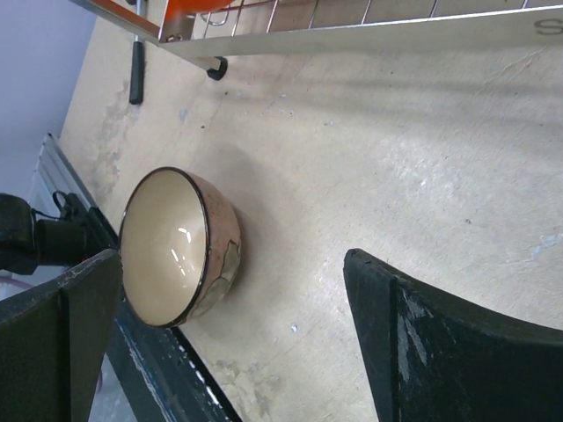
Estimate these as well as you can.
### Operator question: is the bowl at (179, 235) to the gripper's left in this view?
yes

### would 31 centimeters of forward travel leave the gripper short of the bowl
no

